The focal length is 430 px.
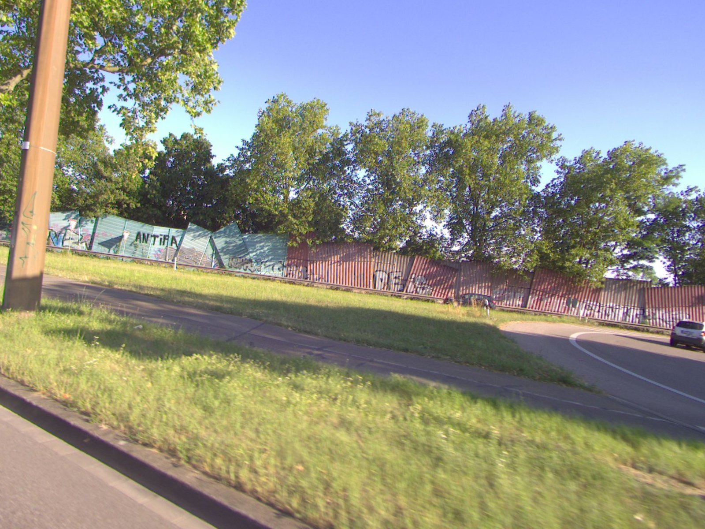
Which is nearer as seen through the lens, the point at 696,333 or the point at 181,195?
the point at 696,333

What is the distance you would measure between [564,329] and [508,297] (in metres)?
17.8

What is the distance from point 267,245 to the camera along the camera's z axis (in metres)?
44.3

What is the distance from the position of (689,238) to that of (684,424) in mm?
51445

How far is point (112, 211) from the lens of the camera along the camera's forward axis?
44.4 m

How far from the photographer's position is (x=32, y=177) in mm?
6738

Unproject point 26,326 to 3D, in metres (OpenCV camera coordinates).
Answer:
(-4.76, 0.88, 6.05)

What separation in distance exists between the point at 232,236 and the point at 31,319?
3881 cm

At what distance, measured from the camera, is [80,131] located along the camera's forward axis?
15129 mm

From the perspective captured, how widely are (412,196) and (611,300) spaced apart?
2167 centimetres

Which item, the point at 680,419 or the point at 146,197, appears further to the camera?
the point at 146,197

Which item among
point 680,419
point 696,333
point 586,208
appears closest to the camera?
point 680,419

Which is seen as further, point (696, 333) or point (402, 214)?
point (402, 214)

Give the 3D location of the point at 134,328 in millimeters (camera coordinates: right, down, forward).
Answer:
(-3891, 1101, 7513)

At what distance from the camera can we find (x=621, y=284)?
4354 cm

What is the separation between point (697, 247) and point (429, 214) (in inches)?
1011

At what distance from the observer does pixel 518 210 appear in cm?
4370

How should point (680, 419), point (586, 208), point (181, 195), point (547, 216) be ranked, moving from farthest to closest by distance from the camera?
point (181, 195), point (547, 216), point (586, 208), point (680, 419)

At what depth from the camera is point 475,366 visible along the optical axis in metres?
9.77

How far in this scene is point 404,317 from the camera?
18.2 metres

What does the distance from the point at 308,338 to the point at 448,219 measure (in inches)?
1440

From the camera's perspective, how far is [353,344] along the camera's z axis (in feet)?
34.9

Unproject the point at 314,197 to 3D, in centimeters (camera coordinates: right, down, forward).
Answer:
(-384, -643, 4349)
